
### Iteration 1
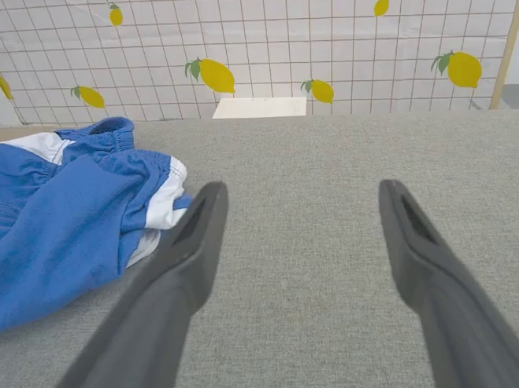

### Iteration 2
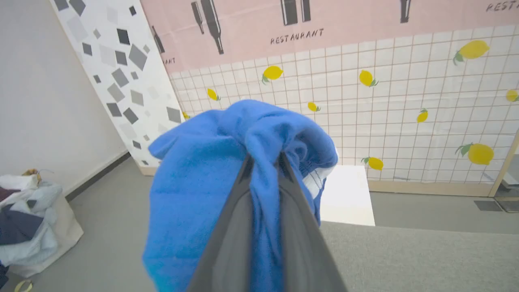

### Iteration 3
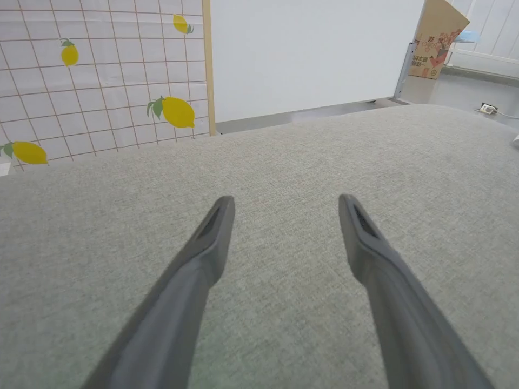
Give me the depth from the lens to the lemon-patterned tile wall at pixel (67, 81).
Looking through the camera, the lemon-patterned tile wall at pixel (67, 81) is about 0.56 metres away.
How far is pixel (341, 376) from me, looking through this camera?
The range from the camera to pixel (341, 376) is 0.09 metres.
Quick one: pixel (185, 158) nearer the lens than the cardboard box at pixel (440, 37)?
Yes.
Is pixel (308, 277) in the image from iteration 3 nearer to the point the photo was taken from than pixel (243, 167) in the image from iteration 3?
Yes.
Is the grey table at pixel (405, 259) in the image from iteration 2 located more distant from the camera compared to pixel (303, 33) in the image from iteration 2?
No.
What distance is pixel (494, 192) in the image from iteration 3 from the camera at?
The distance from the camera to pixel (494, 192) in the image from iteration 3 is 0.20 metres.
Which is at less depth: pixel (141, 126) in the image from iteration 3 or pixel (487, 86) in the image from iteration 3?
In the comparison between pixel (141, 126) in the image from iteration 3 and pixel (487, 86) in the image from iteration 3, the closer to the camera is pixel (141, 126) in the image from iteration 3.
